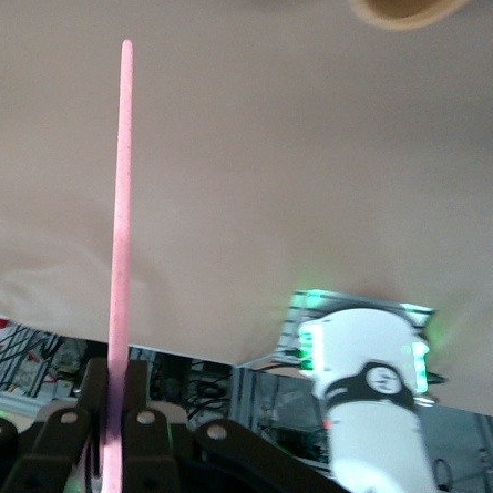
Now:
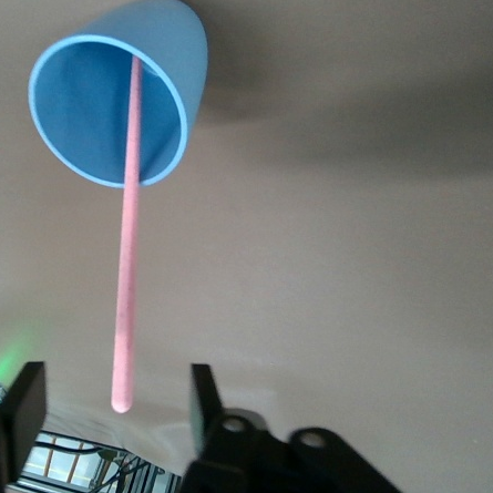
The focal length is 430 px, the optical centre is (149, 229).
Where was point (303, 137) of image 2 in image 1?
out of view
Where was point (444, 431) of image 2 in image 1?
[199, 263]
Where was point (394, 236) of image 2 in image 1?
[143, 80]
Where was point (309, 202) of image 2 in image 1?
[87, 46]
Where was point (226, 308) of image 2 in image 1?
[44, 144]
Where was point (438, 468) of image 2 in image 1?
[200, 301]
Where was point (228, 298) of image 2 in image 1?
[44, 134]
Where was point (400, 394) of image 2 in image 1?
[168, 229]
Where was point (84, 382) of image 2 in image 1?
out of view
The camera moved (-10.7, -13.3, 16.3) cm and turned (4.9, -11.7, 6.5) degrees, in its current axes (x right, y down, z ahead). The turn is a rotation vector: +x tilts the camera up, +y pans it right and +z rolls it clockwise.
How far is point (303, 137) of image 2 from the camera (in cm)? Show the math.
In image 1: out of view, so can't triangulate
Depth ~ 28.1 cm
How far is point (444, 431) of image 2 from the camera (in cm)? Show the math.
In image 1: (199, 263)
Lens distortion: small
Without the rotation = (199, 263) rotated by (-4.9, 11.7, -6.5) degrees = (298, 291)
Shift in x = 298 - 444 = -146 px
Pixels from centre = 298 - 149 = 149 px
Depth = (focal length * move right - pixels from centre * move ahead) / shift = (430 * (-10.7) - 149 * 16.3) / (-146) = (-4601 - 2428.7) / (-146) = -7029.7 / (-146) = 48.1 cm
